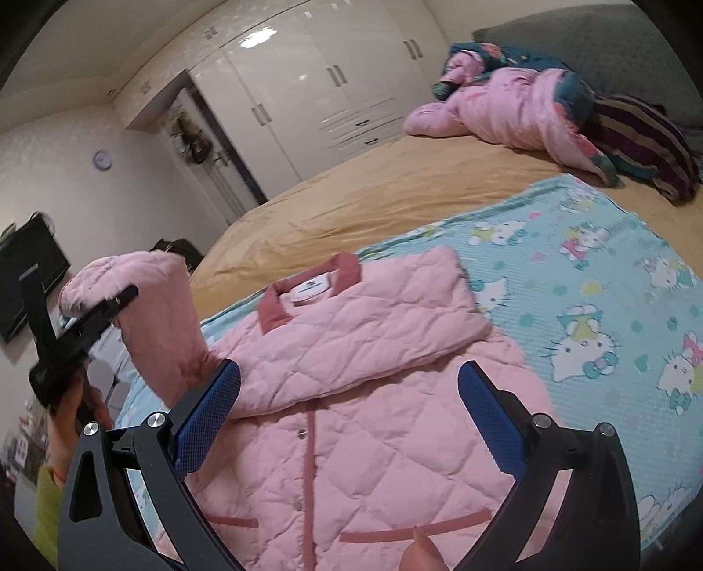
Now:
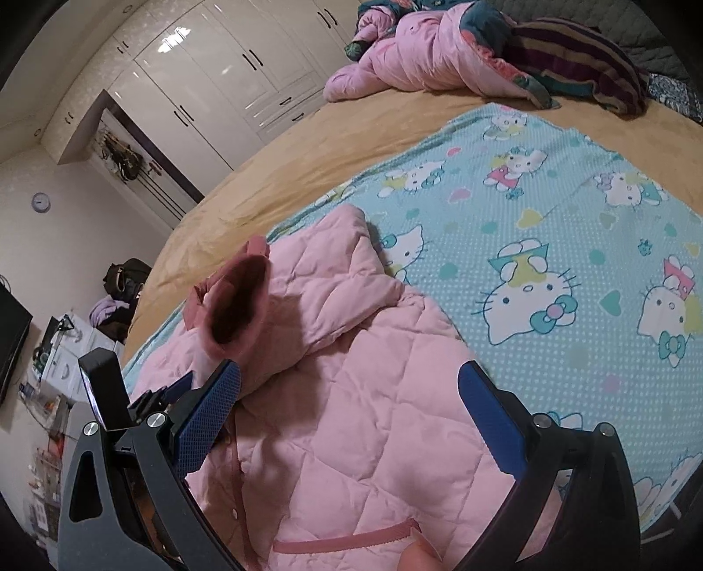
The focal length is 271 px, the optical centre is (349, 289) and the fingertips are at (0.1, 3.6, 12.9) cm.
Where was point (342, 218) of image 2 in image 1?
[445, 259]
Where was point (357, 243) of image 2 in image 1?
[458, 283]
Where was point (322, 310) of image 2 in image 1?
[428, 333]
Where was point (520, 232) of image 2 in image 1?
[583, 297]
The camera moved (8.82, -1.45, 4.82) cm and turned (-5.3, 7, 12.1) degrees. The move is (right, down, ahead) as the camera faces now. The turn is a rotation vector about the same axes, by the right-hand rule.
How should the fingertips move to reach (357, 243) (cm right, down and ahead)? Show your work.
In image 1: (458, 283)
Lens distortion: too large to triangulate
Depth ≈ 31.9 cm
Right of the camera = (x − centre x) × depth ÷ focal length = (357 − 349) × 31.9 ÷ 271 = 0.9 cm
Down from the camera = (y − centre y) × depth ÷ focal length = (243 − 289) × 31.9 ÷ 271 = -5.4 cm
Offset = (right, down, depth) − fingertips = (0.9, -5.4, 31.9) − (0.1, 3.6, 12.9) = (0.8, -9.0, 19.0) cm
Is that point where the fingertips would close? no
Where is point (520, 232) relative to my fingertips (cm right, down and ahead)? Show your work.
In image 1: (583, 297)
Lens distortion: too large to triangulate
Depth ≈ 25.2 cm
Right of the camera ≈ 19.0 cm
Down from the camera ≈ -6.3 cm
Offset = (right, down, depth) − fingertips = (19.0, -6.3, 25.2) − (0.1, 3.6, 12.9) = (18.9, -9.9, 12.3) cm
Is that point where the fingertips would close? no
